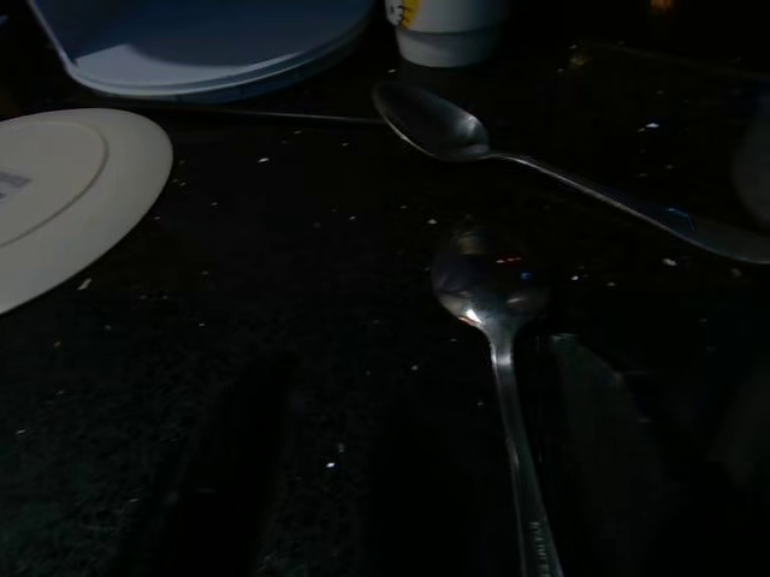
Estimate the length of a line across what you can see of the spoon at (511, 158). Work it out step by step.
Actual size ≈ 18.3 cm
Edges: (373, 99), (751, 262)
Size in pixels = √((751 - 373)² + (262 - 99)²) = 412 px
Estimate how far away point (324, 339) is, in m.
0.165
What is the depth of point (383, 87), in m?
0.260
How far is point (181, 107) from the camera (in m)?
0.293
